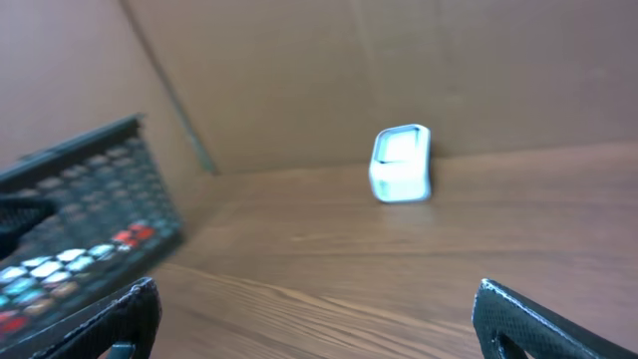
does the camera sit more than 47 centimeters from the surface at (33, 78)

yes

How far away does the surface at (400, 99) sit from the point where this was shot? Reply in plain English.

By my estimate, the surface at (400, 99) is 63.5 centimeters from the camera.

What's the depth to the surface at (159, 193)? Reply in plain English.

The camera sees the surface at (159, 193) at a depth of 64.1 centimeters.

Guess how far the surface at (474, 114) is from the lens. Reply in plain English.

The image puts the surface at (474, 114) at a depth of 57.7 centimeters.

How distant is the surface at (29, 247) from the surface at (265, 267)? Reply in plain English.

The distance separating the surface at (265, 267) and the surface at (29, 247) is roughly 35.7 centimeters.

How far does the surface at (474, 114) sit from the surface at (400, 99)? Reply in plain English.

The surface at (400, 99) and the surface at (474, 114) are 13.7 centimeters apart.

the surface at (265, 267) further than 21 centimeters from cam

yes

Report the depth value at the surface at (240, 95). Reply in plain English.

The range from the camera to the surface at (240, 95) is 86.8 centimeters.

